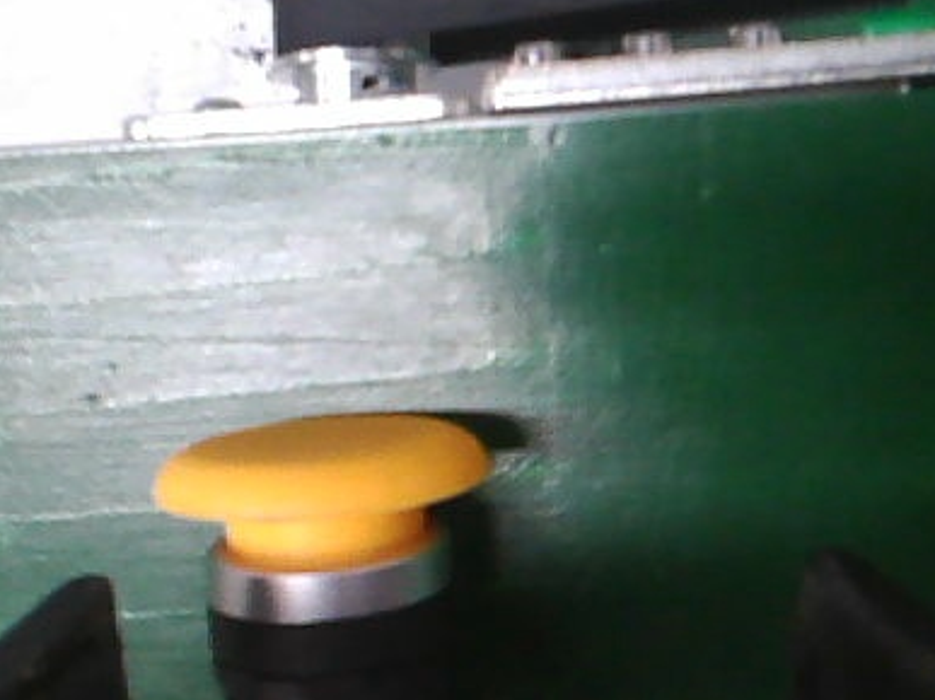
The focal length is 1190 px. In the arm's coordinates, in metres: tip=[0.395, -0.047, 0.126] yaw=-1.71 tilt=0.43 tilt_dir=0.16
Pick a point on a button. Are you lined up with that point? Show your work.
Button: at (324, 614)
Spot straight below the gripper: (522, 584)
Offset right in the picture ~ -0.020 m
Offset up in the picture ~ 0.000 m
Picture right, in the arm's axes = (cos(yaw), sin(yaw)) = (cos(-1.71), sin(-1.71)) = (-0.139, -0.990)
Picture up, in the arm's axes = (-sin(yaw), cos(yaw)) = (0.990, -0.139)
Move = offset right * picture right + offset up * picture up = -0.020 * (-0.139, -0.990) + 0.000 * (0.990, -0.139) = (0.003, 0.020) m
Target = tip + move = (0.395, -0.047) + (0.003, 0.020) = (0.398, -0.027) m
Length of the move = sqrt(0.003**2 + 0.020**2) = 0.02022 m
Lined up (within 0.02 m)? 0.02022 >= 0.02, so no
